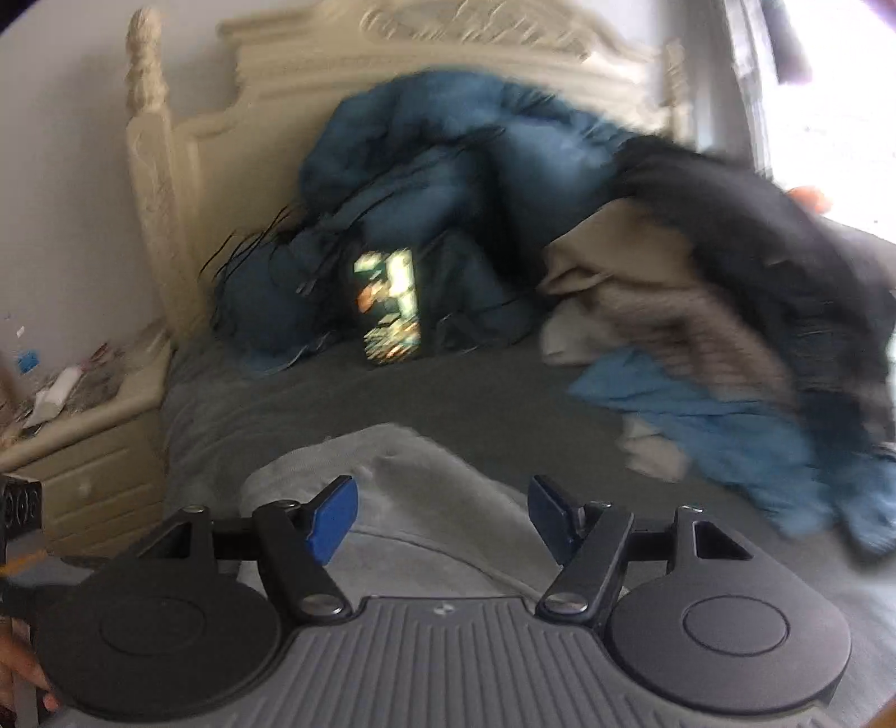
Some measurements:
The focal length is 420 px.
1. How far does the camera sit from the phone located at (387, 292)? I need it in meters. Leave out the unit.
0.559
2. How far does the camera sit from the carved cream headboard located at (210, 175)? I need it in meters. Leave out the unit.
0.723
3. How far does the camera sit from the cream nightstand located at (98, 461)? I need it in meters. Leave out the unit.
0.566
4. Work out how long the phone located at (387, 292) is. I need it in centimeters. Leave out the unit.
15.3
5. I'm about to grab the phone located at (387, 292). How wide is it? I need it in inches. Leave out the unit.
3.2
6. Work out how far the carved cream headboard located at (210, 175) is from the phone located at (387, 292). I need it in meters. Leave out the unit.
0.566
